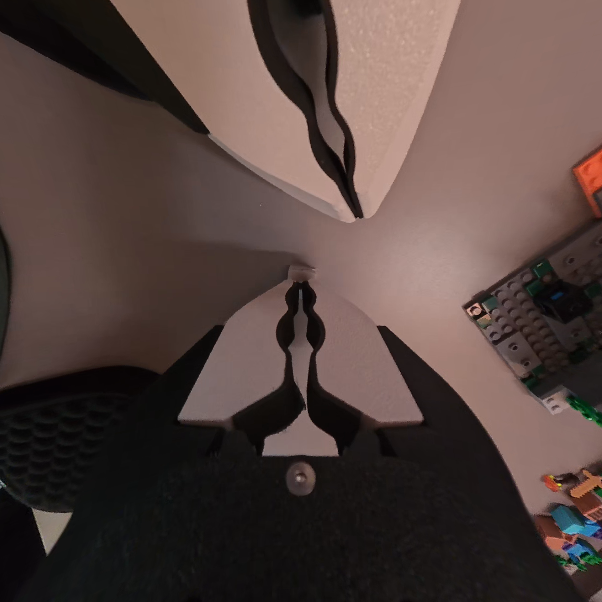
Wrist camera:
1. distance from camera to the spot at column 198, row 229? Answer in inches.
Around 5.8 inches.
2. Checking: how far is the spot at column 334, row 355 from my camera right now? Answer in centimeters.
It's roughly 8.3 centimeters from the lens.
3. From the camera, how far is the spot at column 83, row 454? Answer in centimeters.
The camera is 19.3 centimeters from the spot at column 83, row 454.
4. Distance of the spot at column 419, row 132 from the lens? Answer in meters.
About 0.127 meters from the camera.
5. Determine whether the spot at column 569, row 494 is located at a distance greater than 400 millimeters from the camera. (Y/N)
N.
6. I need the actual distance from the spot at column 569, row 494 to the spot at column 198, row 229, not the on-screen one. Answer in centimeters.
Around 37.4 centimeters.
